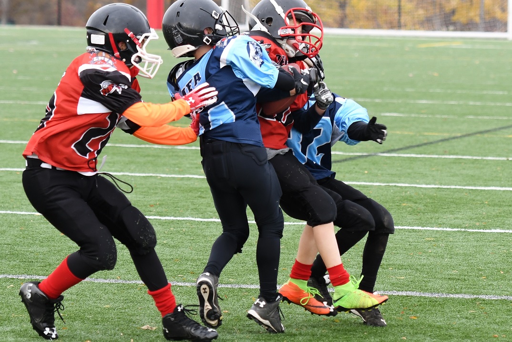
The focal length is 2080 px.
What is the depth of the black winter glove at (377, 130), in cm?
925.0
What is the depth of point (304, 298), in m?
9.03
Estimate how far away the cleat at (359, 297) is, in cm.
930.0
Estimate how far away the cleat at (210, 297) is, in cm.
905.0
